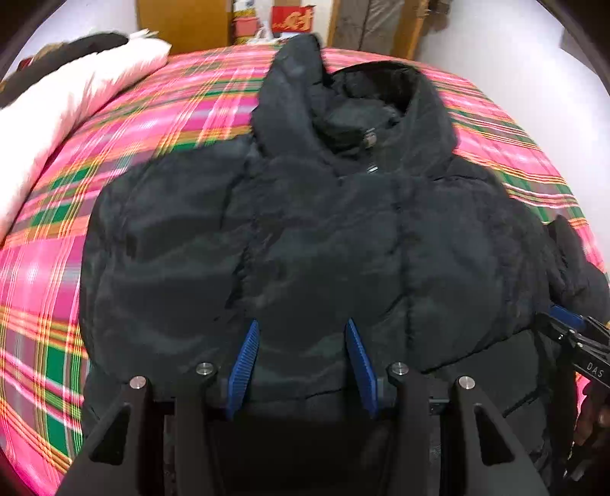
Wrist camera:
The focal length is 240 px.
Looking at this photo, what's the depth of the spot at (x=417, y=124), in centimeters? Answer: 20.5
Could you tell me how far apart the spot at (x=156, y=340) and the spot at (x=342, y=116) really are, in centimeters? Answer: 27.7
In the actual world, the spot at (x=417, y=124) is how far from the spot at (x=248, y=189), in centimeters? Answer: 20.7
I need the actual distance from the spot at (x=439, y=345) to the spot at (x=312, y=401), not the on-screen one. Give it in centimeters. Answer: 8.2
